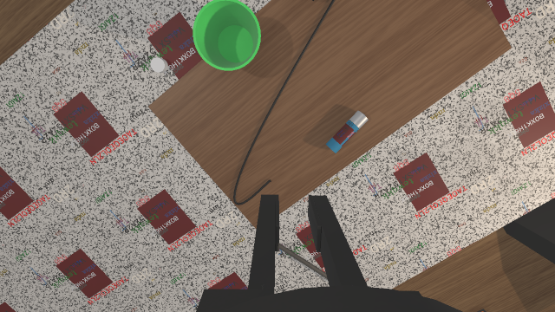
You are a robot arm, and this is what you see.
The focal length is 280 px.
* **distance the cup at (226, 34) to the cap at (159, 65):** 10.7 cm
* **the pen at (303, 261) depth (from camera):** 48.2 cm
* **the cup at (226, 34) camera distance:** 39.7 cm
